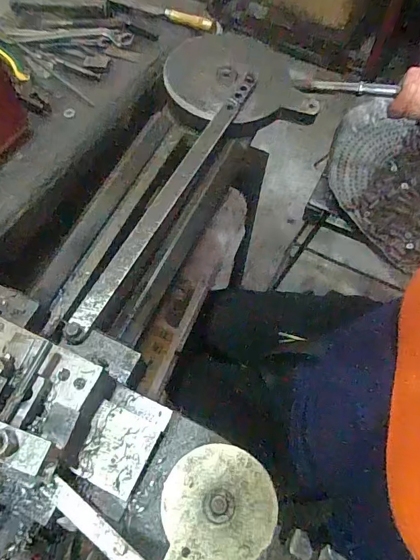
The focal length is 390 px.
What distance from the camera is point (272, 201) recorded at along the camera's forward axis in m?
1.55

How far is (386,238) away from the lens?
66.3cm

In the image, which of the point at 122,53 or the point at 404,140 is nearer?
the point at 122,53

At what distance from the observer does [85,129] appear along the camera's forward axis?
605 mm

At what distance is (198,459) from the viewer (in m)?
0.34

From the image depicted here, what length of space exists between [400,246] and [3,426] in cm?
62.0

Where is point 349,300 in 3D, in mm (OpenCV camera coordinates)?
(230, 35, 654)

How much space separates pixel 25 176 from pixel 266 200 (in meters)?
1.11

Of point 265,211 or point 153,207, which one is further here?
point 265,211

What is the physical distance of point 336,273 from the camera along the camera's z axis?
4.547 feet

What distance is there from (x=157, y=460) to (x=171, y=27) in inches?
27.17

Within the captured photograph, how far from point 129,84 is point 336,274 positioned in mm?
985

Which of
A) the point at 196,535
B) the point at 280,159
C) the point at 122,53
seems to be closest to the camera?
the point at 196,535

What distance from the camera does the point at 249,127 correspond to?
57.5 cm

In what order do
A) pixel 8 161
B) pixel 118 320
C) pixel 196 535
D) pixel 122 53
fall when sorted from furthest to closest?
pixel 122 53 → pixel 8 161 → pixel 118 320 → pixel 196 535

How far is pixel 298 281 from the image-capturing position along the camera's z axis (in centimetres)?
140.3

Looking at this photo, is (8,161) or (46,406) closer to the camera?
(46,406)

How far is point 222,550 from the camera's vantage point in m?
0.31

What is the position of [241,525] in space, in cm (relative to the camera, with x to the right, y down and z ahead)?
(2.6, 20.7, 31.9)

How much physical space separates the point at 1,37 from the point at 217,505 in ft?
2.58

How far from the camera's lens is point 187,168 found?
1.668 ft

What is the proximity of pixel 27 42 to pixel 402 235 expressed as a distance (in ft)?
2.31

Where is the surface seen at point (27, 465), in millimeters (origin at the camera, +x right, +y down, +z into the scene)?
(-134, 137, 277)
